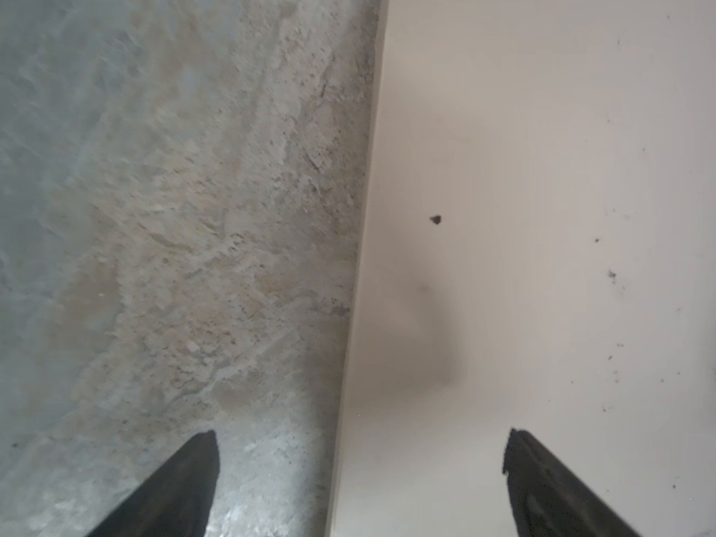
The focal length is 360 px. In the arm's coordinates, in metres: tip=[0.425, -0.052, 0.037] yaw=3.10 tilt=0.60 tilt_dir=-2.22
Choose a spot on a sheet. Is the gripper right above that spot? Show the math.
Sheet: at (554, 297)
Going straight down, the gripper lands at: (332, 407)
Offset right in the picture ~ 0.088 m
Offset up in the picture ~ 0.031 m
Picture right, in the arm's axes = (cos(yaw), sin(yaw)) = (cos(3.10), sin(3.10)) = (-0.999, 0.042)
Picture up, in the arm's axes = (-sin(yaw), cos(yaw)) = (-0.042, -0.999)
Move = offset right * picture right + offset up * picture up = 0.088 * (-0.999, 0.042) + 0.031 * (-0.042, -0.999) = (-0.089, -0.027) m
Goal = tip + move = (0.425, -0.052) + (-0.089, -0.027) = (0.336, -0.079) m
Distance to move = sqrt((-0.089)**2 + (-0.027)**2) = 0.093 m
Lined up (within 0.02 m)? 0.093 >= 0.02, so no
